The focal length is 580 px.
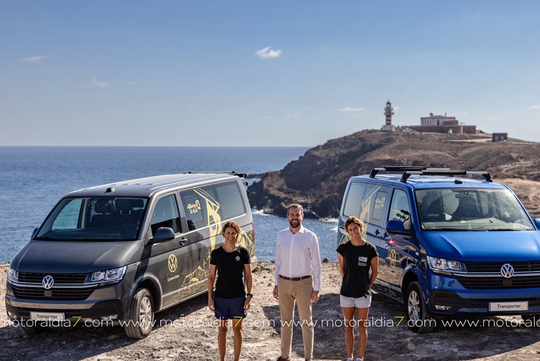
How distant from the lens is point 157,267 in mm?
8826

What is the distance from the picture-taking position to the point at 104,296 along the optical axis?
8.06 meters

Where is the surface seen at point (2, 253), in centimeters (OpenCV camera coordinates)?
(-2196, 599, 4834)

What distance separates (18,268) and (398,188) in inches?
238

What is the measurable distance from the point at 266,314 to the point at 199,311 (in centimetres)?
120

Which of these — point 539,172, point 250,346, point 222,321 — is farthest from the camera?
point 539,172

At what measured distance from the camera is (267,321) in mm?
9689

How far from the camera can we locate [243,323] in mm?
9509

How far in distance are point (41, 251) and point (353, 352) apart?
470 cm

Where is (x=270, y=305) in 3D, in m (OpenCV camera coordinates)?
(0.00, 2.35, 10.88)

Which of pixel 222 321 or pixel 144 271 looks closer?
pixel 222 321

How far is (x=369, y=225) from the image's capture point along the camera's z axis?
10598mm

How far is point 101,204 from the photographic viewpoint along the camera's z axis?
9.38 meters

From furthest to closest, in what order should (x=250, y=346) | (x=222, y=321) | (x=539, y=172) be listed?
(x=539, y=172)
(x=250, y=346)
(x=222, y=321)

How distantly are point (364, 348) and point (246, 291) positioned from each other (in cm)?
173

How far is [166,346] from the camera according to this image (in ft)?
26.8

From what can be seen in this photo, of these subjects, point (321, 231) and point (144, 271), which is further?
point (321, 231)

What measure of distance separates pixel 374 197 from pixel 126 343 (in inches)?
198

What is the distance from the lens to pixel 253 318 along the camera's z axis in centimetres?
986

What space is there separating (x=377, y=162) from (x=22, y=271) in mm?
73106

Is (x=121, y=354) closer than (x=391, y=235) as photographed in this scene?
Yes

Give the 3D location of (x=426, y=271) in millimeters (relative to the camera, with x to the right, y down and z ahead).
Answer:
(2259, 1319, 8274)

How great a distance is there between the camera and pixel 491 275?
7.91 meters
